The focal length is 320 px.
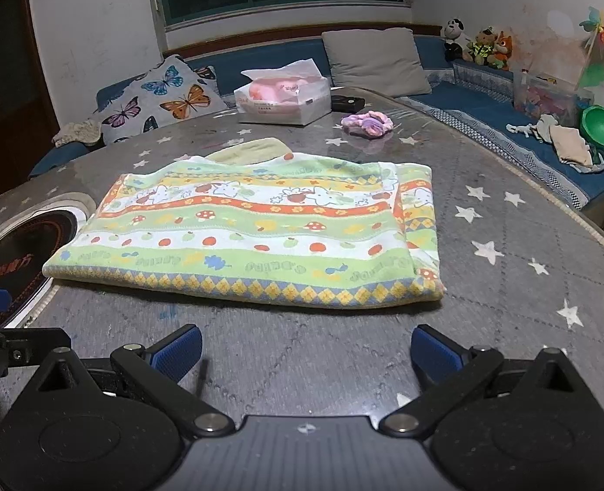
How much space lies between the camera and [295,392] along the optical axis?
0.141m

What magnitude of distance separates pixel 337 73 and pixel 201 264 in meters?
1.849

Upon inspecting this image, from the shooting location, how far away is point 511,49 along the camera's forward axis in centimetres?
142.0

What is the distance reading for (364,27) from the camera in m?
2.066

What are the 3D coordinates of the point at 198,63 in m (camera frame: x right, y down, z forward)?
(-0.588, -1.033, 1.558)

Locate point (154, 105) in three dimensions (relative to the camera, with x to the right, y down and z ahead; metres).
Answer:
(-0.709, -0.673, 1.330)

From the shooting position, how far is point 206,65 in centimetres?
156.6

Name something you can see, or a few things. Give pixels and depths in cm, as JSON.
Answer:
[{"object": "towel", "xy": [254, 234], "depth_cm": 20.9}]

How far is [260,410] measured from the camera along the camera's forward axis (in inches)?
5.31

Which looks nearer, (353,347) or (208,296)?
(353,347)

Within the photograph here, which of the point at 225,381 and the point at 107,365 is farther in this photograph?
the point at 225,381

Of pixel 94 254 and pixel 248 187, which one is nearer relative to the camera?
pixel 94 254

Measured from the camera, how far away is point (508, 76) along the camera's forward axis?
1374 millimetres

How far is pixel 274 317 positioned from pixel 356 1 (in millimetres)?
2868

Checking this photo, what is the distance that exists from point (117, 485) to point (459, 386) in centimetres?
7.5

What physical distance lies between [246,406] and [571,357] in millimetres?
177

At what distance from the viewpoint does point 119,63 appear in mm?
1487

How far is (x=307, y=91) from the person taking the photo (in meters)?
0.405
